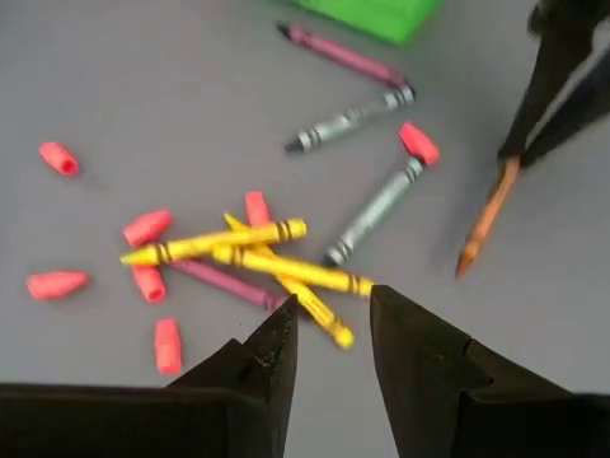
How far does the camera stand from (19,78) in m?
0.236

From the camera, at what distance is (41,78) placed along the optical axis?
0.238m

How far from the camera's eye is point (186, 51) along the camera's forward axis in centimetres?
25.5

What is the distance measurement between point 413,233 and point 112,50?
21.4 centimetres

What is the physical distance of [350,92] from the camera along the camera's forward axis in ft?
0.849

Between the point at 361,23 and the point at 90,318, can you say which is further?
the point at 361,23

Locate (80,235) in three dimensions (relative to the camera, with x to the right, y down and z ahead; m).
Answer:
(-0.118, 0.004, 0.211)

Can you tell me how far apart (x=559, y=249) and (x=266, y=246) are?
168mm

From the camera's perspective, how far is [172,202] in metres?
0.223

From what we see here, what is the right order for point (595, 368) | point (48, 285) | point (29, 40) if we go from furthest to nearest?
point (29, 40) > point (595, 368) > point (48, 285)

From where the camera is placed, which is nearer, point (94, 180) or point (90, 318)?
point (90, 318)

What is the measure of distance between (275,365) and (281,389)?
11 mm

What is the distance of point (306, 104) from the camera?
252 millimetres

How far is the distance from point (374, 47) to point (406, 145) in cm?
7.5

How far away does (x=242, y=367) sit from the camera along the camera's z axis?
0.063m

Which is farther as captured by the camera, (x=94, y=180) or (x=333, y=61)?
(x=333, y=61)

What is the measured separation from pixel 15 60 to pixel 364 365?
26.9 cm

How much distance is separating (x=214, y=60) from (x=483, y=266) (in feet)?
0.662

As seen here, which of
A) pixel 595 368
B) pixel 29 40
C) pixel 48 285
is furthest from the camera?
pixel 29 40

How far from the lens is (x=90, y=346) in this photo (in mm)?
194

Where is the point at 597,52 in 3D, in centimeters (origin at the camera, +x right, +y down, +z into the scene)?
(19.8, -11.9, 28.6)

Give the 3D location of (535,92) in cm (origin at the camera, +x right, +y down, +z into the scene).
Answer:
(11.6, -6.9, 21.1)

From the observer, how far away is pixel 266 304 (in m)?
0.205
